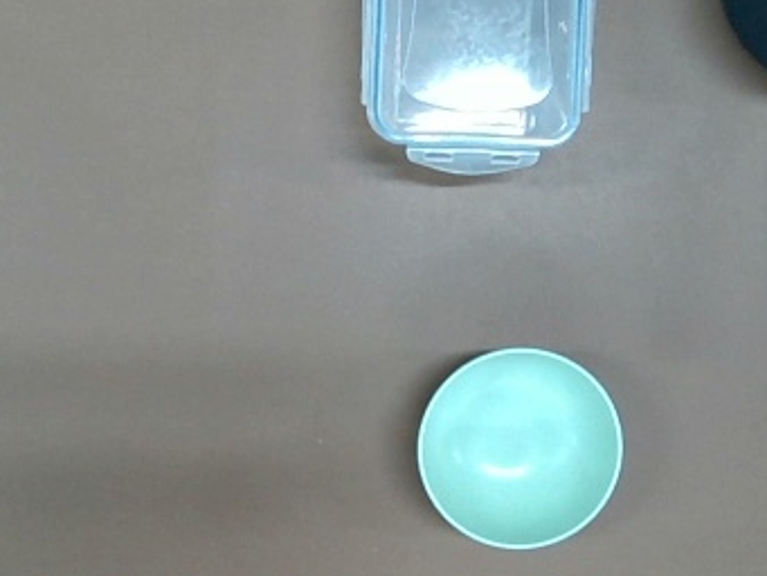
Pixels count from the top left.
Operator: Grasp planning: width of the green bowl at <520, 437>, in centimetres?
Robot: 13.6 cm
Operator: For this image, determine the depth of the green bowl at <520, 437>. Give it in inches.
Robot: 24.1 in
